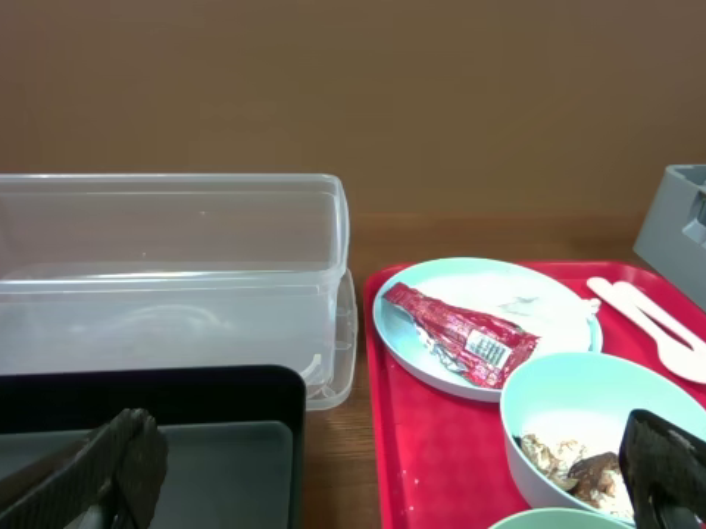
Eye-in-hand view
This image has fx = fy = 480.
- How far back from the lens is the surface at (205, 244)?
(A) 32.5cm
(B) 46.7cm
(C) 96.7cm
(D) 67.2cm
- (B) 46.7cm
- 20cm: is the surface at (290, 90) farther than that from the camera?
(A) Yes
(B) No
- (A) Yes
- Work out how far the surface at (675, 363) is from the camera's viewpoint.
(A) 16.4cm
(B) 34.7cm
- (B) 34.7cm
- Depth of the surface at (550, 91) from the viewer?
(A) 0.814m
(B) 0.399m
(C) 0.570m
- (C) 0.570m
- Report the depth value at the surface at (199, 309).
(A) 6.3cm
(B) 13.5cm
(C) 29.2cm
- (C) 29.2cm
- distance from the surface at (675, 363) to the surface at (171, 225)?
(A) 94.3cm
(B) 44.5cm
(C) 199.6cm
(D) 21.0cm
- (B) 44.5cm
